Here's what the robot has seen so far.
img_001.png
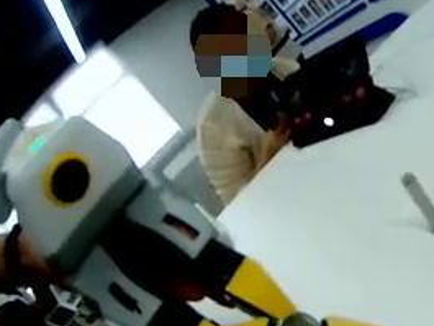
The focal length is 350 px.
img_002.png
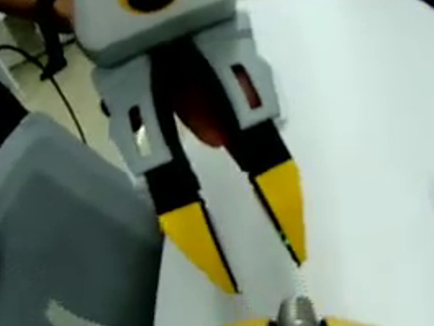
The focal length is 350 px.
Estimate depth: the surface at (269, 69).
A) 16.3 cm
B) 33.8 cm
A) 16.3 cm
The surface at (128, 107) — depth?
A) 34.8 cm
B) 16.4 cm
B) 16.4 cm
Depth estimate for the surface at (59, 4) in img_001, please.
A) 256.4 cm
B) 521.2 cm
A) 256.4 cm
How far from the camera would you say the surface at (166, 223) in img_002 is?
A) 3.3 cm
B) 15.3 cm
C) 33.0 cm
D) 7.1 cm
B) 15.3 cm
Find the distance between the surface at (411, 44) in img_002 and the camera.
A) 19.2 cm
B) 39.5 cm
B) 39.5 cm
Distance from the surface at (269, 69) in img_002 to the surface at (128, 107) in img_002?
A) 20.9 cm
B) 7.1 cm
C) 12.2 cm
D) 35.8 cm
B) 7.1 cm
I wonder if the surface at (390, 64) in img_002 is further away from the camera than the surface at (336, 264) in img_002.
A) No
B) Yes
B) Yes
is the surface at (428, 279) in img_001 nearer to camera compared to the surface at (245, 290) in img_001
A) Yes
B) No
B) No
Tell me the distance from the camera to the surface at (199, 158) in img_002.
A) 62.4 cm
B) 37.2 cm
B) 37.2 cm
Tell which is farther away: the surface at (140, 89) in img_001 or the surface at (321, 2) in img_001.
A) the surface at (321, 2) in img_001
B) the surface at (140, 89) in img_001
B) the surface at (140, 89) in img_001
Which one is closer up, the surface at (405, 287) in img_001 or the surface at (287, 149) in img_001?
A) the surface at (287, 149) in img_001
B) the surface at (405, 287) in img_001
B) the surface at (405, 287) in img_001
